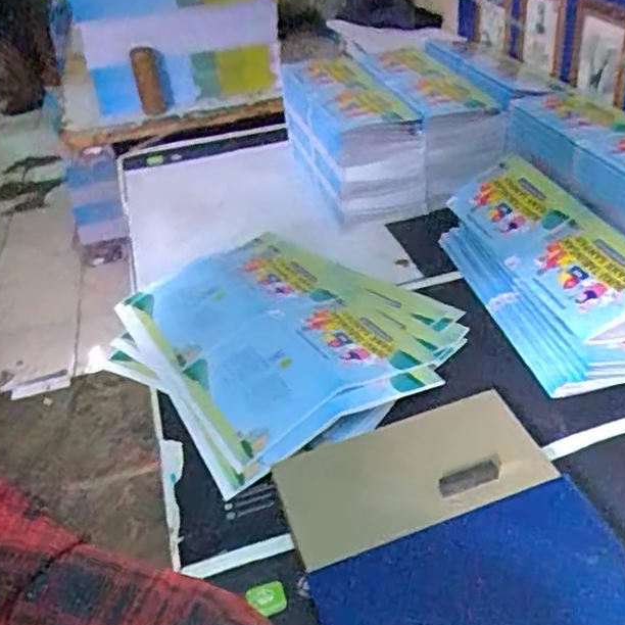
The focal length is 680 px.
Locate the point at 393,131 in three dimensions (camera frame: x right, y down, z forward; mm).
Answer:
(108, -238, 893)

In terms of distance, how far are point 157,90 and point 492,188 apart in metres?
0.70

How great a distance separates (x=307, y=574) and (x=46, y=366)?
2.16m

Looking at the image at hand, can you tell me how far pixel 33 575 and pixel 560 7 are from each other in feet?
3.17

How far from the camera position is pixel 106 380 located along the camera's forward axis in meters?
2.04

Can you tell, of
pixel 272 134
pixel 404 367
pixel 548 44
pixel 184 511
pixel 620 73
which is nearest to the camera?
pixel 184 511

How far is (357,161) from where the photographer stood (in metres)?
0.92

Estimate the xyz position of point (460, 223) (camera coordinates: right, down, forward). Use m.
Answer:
(0.189, -0.114, 0.858)

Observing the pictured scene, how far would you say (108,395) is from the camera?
2.01m

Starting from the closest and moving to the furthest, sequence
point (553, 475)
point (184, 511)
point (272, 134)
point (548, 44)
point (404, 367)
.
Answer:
1. point (553, 475)
2. point (184, 511)
3. point (404, 367)
4. point (548, 44)
5. point (272, 134)

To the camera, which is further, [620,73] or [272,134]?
[272,134]

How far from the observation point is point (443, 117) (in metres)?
0.91

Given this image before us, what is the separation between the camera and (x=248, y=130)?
1254 millimetres

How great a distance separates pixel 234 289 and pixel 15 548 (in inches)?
18.90

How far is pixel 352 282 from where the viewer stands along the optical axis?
786 mm

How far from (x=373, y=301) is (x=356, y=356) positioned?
0.11 meters

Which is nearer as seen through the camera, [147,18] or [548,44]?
[548,44]

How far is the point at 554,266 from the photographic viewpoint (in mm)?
697

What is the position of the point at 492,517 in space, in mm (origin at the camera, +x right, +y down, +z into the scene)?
(132, 150, 482)

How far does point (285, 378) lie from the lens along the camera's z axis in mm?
636

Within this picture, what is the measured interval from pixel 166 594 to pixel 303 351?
35.4 cm

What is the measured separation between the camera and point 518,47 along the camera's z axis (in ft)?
3.70

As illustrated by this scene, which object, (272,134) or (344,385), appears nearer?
(344,385)
